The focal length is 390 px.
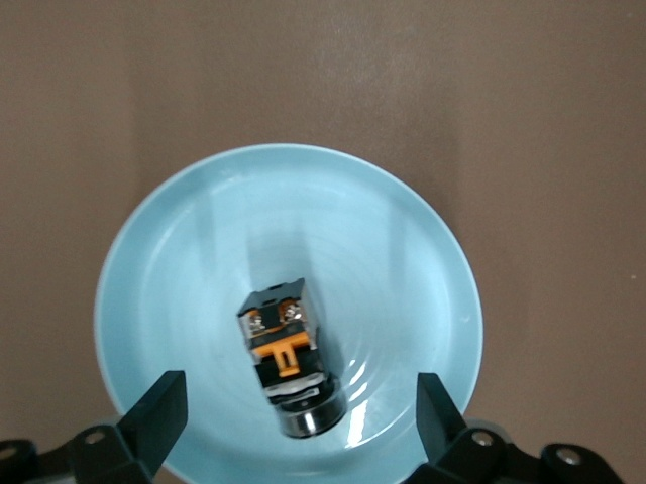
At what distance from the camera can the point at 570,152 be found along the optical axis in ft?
0.615

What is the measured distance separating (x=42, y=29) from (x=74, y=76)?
2.4 cm

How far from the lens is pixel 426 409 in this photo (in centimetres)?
13.6

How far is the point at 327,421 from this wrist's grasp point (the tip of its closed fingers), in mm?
27

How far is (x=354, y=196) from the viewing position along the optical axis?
0.611ft

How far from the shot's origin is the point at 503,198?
19.1cm

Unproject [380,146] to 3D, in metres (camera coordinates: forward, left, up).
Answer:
(0.189, -0.026, 0.048)

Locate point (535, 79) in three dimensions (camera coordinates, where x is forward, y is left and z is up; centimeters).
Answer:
(18.2, -9.8, 7.9)

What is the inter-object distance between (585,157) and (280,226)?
0.499 ft

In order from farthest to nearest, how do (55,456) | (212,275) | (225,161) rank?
(212,275)
(225,161)
(55,456)

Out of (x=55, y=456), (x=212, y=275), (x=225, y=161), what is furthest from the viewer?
(x=212, y=275)

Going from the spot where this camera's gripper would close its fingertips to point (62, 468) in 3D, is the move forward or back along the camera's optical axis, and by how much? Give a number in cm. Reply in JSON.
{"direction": "back", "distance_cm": 6.5}

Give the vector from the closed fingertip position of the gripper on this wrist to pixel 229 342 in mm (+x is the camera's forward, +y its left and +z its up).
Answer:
(38, 40, 13)

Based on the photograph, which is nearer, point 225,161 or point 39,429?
point 225,161

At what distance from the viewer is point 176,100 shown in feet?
0.614

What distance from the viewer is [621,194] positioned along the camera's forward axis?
190mm

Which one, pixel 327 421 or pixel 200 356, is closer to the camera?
pixel 327 421

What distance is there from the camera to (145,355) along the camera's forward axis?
0.200 meters

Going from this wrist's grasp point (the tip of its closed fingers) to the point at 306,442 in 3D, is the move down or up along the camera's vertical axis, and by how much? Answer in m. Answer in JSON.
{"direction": "down", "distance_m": 0.042}

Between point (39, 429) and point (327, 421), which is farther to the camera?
point (39, 429)

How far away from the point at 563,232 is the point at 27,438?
309 mm

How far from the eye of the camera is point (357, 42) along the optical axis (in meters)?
0.181

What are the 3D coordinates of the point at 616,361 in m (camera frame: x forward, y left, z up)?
(0.204, -0.153, -0.061)

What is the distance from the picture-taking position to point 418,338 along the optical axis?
0.198 metres

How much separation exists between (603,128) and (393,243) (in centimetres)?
11.4

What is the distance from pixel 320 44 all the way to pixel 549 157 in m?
0.122

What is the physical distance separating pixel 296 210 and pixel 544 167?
0.122m
